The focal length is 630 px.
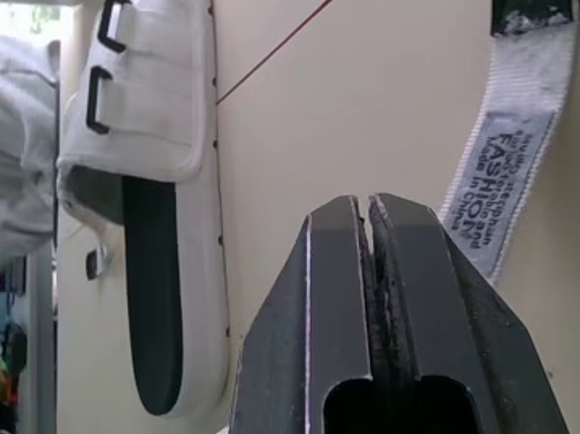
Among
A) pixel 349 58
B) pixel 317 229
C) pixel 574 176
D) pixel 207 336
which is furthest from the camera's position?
pixel 207 336

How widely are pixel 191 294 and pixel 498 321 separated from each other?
250 millimetres

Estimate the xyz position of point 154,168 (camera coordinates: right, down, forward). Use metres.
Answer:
(-0.067, -0.024, 0.314)

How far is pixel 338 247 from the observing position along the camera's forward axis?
0.081 metres

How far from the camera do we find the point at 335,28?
227 millimetres

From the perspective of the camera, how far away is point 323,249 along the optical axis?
8.1 cm

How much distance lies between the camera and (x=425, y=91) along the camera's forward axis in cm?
17.8

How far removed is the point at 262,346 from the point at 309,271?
1.2cm

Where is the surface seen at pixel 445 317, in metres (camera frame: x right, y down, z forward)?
(0.017, 0.011, 0.068)

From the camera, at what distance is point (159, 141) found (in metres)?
0.315

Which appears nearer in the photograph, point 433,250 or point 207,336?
point 433,250

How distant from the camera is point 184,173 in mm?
315

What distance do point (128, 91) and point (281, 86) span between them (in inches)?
3.58

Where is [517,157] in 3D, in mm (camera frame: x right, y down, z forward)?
(50, -13, 135)

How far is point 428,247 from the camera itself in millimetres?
78

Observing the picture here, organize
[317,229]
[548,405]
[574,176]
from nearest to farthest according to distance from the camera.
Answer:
[548,405], [317,229], [574,176]

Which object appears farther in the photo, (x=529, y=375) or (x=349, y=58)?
(x=349, y=58)

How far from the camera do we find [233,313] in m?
0.314

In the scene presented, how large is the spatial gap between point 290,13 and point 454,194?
144 mm

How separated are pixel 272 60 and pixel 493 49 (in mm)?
142

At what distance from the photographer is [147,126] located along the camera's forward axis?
0.314 meters

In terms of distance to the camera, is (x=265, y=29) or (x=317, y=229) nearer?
(x=317, y=229)

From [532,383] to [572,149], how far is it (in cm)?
8.2
